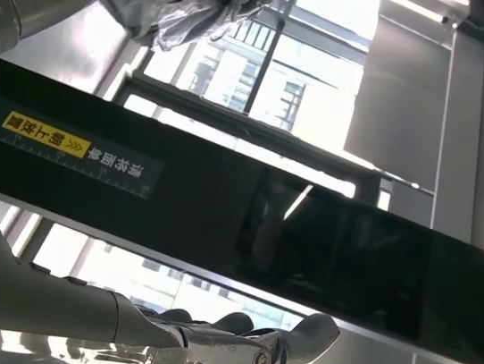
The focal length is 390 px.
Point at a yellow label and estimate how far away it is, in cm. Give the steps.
Pixel: (54, 138)
Edges: (7, 118), (86, 151)
Span in pixels = sqrt((86 - 7)^2 + (151 - 118)^2) = 86 px
Real span: about 8.7 cm
Distance from the camera = focal length * real span / span in pixels = 390 * 8.7 / 86 = 39.5 cm
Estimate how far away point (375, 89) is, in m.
3.394
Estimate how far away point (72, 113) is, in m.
0.407
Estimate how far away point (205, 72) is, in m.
3.125
